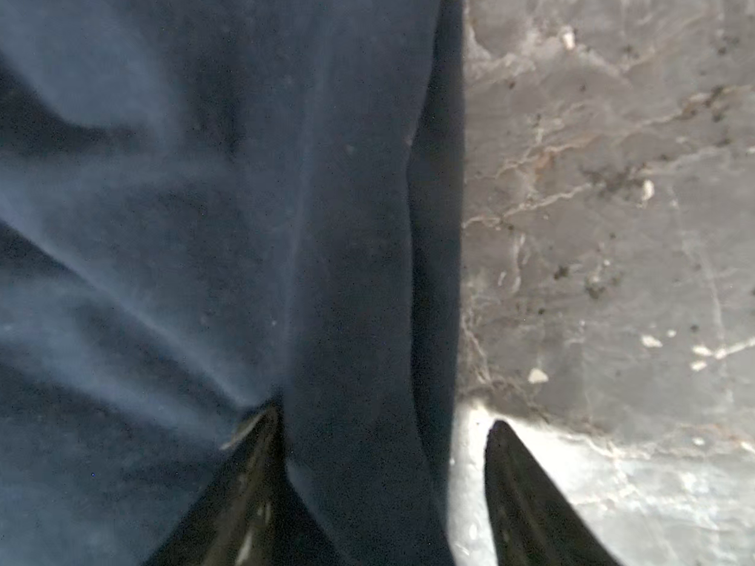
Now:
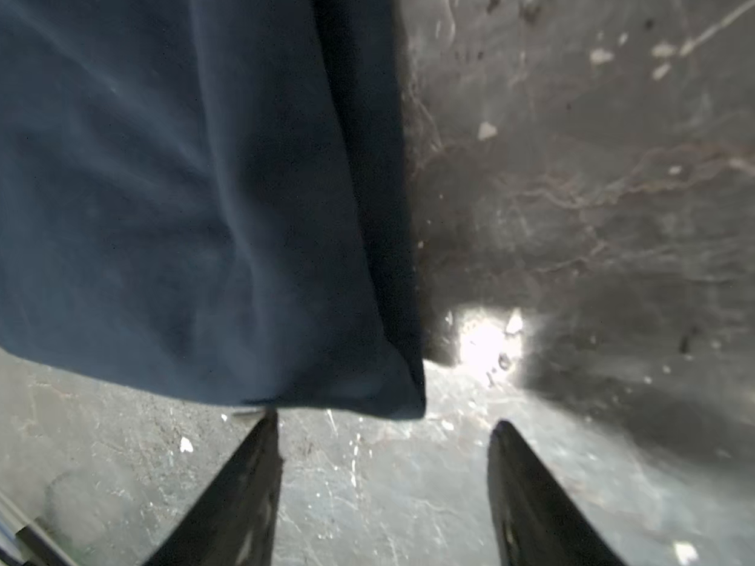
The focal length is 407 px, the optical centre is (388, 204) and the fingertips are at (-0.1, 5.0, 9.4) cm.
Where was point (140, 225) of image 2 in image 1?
[146, 463]
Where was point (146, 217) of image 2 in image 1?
[155, 452]
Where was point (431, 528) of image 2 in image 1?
out of view
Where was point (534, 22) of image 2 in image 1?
[597, 299]
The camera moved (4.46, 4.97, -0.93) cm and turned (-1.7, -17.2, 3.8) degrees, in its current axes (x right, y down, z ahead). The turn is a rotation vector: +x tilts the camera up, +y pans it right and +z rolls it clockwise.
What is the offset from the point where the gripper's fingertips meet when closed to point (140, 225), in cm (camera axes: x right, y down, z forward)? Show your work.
Match in image 1: (146, 463)
Lens distortion: small
Corrected for the turn = (146, 463) rotated by (1.7, 17.2, -3.8) degrees = (307, 429)
Parallax in y = 429 - 225 = 204 px
Pixels from centre = 429 - 204 = 225 px
Depth = (focal length · move down - pixels from centre · move ahead) / parallax = (407 · 4.97 - 225 · (-0.93)) / 204 = (2022.79 - (-209.25)) / 204 = 2232.04 / 204 = 10.9 cm
Right of the camera = (x - centre x) · depth / focal length = (140 - 388) · 10.9 / 407 = -6.6 cm
Down from the camera = (y - centre y) · depth / focal length = (225 - 204) · 10.9 / 407 = 0.6 cm
From the fingertips = (right, down, depth) - fingertips = (-6.6, 0.6, 10.9) - (-0.1, 5.0, 9.4) = (-6.5, -4.4, 1.5) cm
Between the fingers? no
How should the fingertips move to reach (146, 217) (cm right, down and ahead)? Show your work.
Match in image 1: (155, 452)
Lens distortion: small
Corrected for the turn = (155, 452) rotated by (1.7, 17.2, -3.8) degrees = (313, 420)
Parallax in y = 420 - 217 = 203 px
Pixels from centre = 420 - 204 = 216 px
Depth = (focal length · move down - pixels from centre · move ahead) / parallax = (407 · 4.97 - 216 · (-0.93)) / 203 = (2022.79 - (-200.88)) / 203 = 2223.67 / 203 = 11.0 cm
Right of the camera = (x - centre x) · depth / focal length = (146 - 388) · 11.0 / 407 = -6.5 cm
Down from the camera = (y - centre y) · depth / focal length = (217 - 204) · 11.0 / 407 = 0.4 cm
From the fingertips = (right, down, depth) - fingertips = (-6.5, 0.4, 11.0) - (-0.1, 5.0, 9.4) = (-6.4, -4.6, 1.6) cm
Between the fingers? no
